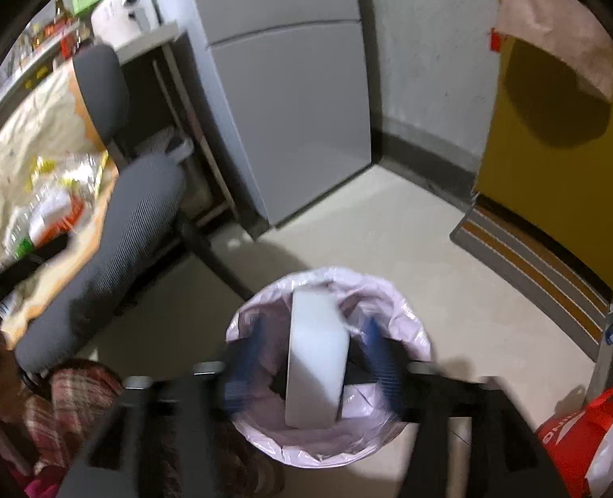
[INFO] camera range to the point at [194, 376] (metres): 0.069
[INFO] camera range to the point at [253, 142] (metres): 0.596
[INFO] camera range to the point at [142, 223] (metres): 0.213
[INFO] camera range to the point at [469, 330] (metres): 0.501
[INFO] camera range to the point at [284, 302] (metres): 0.368
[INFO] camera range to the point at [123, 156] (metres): 0.420
